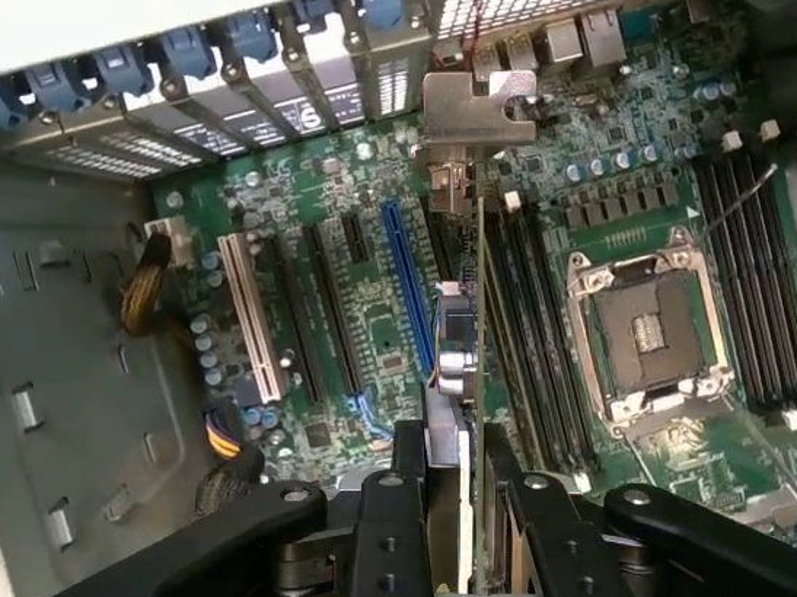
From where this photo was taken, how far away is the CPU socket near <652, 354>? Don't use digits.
two hundred ninety-nine millimetres
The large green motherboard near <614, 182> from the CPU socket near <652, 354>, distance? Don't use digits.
ninety-two millimetres
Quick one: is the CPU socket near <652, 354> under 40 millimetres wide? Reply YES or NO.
NO
